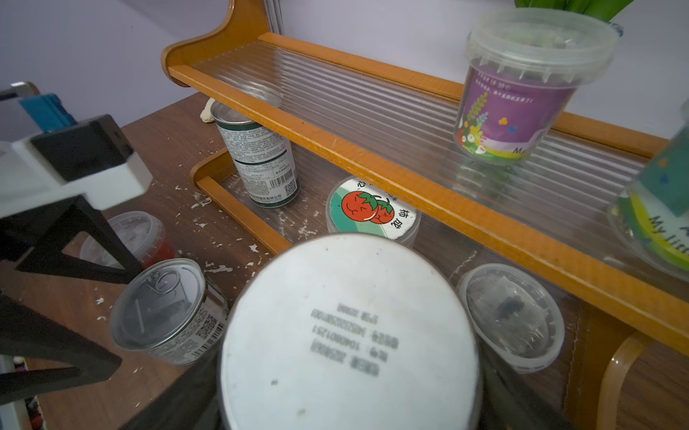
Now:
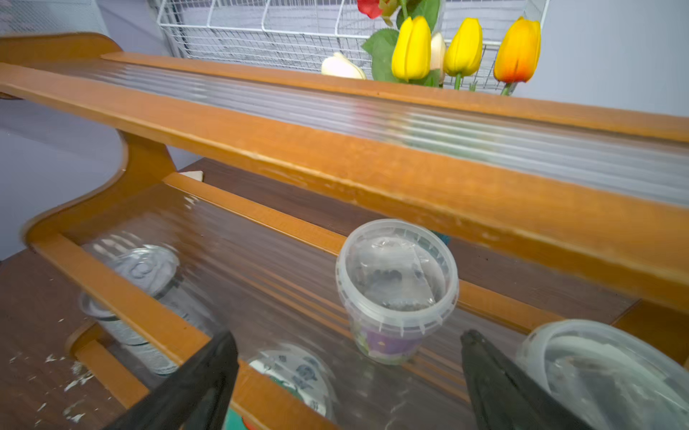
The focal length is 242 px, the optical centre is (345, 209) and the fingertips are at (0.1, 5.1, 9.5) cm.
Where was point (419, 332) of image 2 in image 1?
[565, 81]
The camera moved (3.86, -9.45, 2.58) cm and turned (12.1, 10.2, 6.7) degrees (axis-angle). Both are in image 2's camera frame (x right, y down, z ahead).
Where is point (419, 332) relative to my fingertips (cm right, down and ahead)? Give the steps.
Same point in image 1: (565, 81)
Lens distortion: small
Without the rotation = (565, 81) rotated by (-12.1, -10.2, -6.7) degrees = (473, 134)
Parallax in y = 134 - 332 = -198 px
Pixels from centre = 134 - 209 = -75 px
Depth = (focal length * move down - pixels from centre * move ahead) / parallax = (242 * (-9.45) - (-75) * 2.58) / (-198) = (-2286.9 - (-193.5)) / (-198) = -2093.4 / (-198) = 10.6 cm
Right of the camera ~ 3.3 cm
Down from the camera ~ 5.0 cm
From the fingertips = (right, down, depth) - fingertips = (3.3, 5.0, 10.6) - (0.1, 5.1, 9.5) = (3.2, -0.1, 1.1) cm
Between the fingers? maybe
